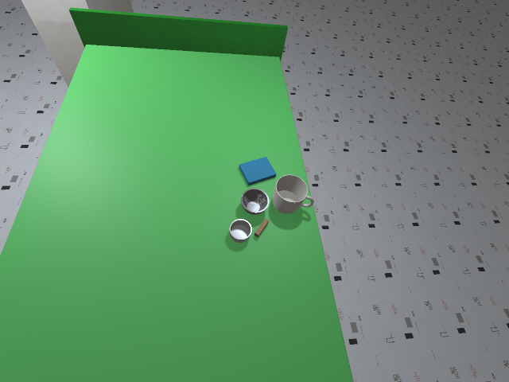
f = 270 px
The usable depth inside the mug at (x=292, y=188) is 8.0 centimeters.
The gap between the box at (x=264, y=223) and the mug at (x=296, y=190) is 5.3 centimeters.
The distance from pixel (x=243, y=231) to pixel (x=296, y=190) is 21.8 centimeters.
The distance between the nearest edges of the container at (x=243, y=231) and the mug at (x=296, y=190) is 10.7 centimeters.
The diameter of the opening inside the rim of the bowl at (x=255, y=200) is 7.6 centimeters.
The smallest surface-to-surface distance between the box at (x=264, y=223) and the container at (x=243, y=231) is 1.1 centimeters.
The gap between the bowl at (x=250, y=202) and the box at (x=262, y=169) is 4.0 centimeters.
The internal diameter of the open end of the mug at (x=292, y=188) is 9.3 centimeters.
